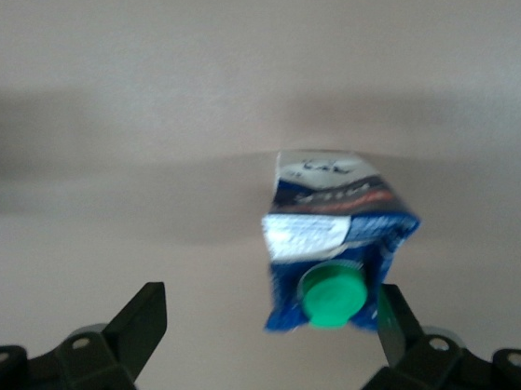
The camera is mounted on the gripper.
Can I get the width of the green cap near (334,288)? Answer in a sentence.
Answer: My estimate is 3.0 centimeters.
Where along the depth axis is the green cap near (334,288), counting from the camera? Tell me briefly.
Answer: 16.1 centimeters, roughly.
